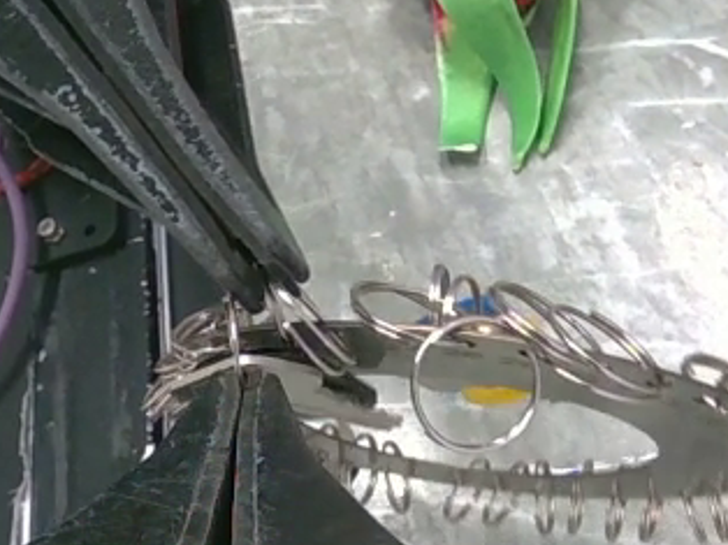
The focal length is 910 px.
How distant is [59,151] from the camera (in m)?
0.18

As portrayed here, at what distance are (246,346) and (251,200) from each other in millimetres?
32

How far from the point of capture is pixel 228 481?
0.324 ft

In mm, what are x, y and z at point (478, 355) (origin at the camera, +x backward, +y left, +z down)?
(-185, -23, 17)

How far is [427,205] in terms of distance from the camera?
0.40 metres

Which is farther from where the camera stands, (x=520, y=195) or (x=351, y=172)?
(x=351, y=172)

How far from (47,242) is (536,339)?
323mm

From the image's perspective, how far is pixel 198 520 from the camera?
8.5 centimetres

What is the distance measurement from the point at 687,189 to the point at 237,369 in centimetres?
26.6

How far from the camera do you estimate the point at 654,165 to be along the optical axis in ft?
1.22

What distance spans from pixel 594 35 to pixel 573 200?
8.0cm

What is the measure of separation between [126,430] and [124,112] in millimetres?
282

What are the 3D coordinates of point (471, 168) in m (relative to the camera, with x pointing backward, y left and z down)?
(-0.397, -0.045, -0.045)

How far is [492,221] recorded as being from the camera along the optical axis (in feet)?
1.25

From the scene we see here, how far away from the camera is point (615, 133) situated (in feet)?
1.25

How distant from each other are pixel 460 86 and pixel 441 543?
7.62 inches

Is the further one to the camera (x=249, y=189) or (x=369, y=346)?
(x=369, y=346)

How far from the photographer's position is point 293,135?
0.43 metres

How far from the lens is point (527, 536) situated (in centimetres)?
32.8

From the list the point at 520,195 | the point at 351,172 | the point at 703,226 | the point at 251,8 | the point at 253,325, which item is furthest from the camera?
the point at 251,8

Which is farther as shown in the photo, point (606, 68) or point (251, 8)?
point (251, 8)

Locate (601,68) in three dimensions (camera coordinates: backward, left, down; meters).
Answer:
(-0.396, -0.099, -0.086)

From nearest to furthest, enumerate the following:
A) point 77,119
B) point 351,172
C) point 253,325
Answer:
1. point 77,119
2. point 253,325
3. point 351,172
